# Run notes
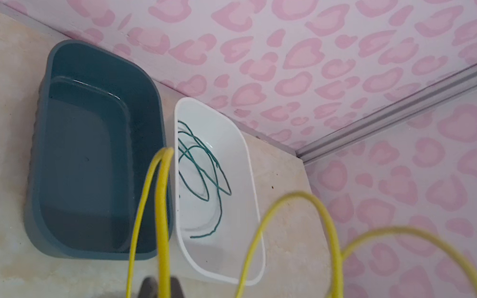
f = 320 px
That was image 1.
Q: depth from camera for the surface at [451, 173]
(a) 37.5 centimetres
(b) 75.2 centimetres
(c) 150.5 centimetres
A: (b)
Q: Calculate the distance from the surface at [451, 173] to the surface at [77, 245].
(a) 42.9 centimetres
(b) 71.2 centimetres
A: (b)
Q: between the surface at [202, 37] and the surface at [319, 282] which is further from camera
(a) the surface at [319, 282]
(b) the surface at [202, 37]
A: (a)
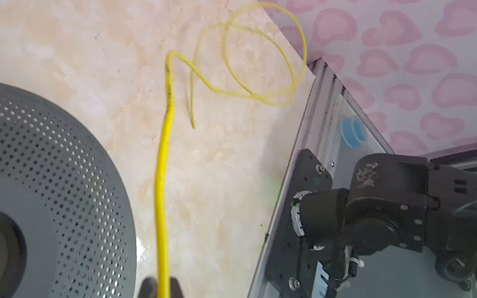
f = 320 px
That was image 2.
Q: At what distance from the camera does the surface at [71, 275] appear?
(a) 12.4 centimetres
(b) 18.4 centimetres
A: (b)
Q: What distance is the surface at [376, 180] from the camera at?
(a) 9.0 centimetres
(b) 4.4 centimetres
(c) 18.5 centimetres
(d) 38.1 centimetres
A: (d)
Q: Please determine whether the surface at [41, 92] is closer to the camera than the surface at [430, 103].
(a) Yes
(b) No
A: (a)
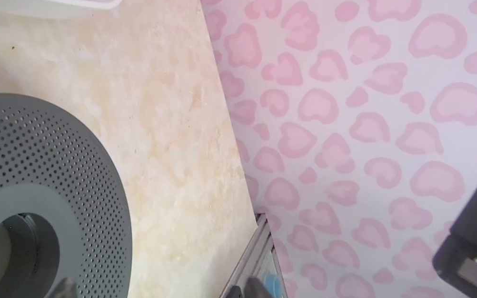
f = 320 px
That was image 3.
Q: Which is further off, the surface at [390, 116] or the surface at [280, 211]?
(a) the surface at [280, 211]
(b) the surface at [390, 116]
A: (a)
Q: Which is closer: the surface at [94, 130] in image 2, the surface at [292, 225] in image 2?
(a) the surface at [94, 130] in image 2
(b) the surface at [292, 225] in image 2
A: (a)
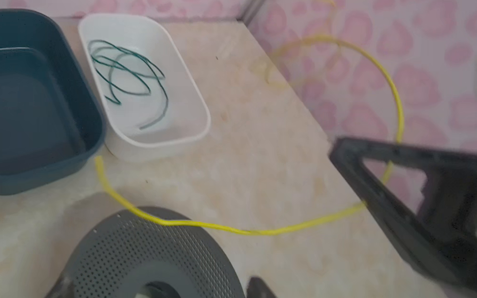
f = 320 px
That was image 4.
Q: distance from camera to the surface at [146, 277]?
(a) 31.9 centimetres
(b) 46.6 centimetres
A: (a)
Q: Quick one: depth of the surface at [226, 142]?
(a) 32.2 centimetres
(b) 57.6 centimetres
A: (b)
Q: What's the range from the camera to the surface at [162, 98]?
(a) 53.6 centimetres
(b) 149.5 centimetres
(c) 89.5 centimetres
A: (a)
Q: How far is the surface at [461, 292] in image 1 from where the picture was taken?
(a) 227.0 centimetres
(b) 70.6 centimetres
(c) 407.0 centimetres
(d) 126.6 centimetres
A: (b)
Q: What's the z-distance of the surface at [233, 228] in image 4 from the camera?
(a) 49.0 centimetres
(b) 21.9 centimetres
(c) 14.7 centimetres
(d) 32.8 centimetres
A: (a)
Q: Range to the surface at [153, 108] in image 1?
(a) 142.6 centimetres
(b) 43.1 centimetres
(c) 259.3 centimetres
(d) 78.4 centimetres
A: (b)
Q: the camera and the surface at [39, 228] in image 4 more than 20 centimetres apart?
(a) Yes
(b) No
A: (a)
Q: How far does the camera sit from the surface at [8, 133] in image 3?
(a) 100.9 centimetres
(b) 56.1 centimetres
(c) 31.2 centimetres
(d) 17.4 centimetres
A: (d)
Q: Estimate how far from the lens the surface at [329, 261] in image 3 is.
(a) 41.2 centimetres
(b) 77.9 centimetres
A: (b)
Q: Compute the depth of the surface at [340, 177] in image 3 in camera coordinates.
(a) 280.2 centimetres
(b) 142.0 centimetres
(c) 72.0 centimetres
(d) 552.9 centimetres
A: (c)
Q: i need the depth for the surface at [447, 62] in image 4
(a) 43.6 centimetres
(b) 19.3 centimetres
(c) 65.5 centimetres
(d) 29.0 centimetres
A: (c)
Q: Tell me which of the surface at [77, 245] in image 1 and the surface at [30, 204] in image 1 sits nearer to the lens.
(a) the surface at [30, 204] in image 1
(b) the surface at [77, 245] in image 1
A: (a)
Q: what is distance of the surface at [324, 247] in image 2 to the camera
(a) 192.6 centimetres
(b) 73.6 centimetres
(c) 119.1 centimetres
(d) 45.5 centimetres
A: (d)
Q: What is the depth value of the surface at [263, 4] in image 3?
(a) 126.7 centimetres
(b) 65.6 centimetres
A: (b)
